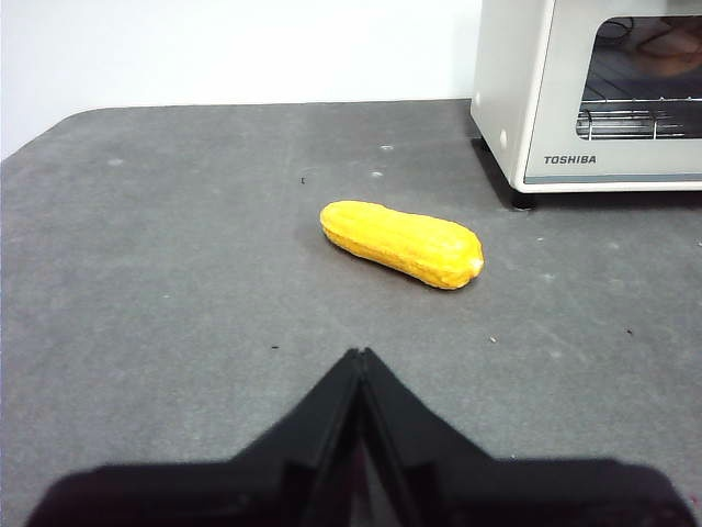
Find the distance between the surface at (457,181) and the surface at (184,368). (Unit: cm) The distance of the surface at (457,181) from the surface at (184,368) is about 31.9 cm.
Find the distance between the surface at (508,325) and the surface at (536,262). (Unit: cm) The distance of the surface at (508,325) from the surface at (536,262) is about 8.0 cm.
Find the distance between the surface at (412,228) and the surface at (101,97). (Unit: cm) The distance of the surface at (412,228) from the surface at (101,97) is about 59.5 cm.
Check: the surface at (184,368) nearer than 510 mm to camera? yes
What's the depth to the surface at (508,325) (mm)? Seen from the camera, the surface at (508,325) lies at a depth of 316 mm.
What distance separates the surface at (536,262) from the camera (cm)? The z-distance from the camera to the surface at (536,262) is 37.3 cm.
